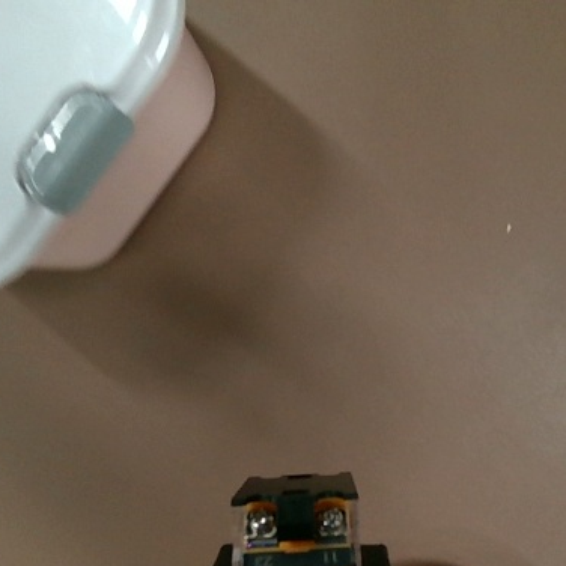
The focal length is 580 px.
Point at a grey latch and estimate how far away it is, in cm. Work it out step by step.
Pixel: (83, 134)
Opposite edges: (34, 199), (109, 97)
Apparent span = √((109 − 34)² + (199 − 97)²) = 127 px
Physical span ≈ 6.6 cm
Depth = focal length × physical span / apparent span = 580 × 6.6 / 127 = 30.1 cm
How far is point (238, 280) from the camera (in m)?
0.45
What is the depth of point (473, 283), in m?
0.43
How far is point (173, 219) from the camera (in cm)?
45.8
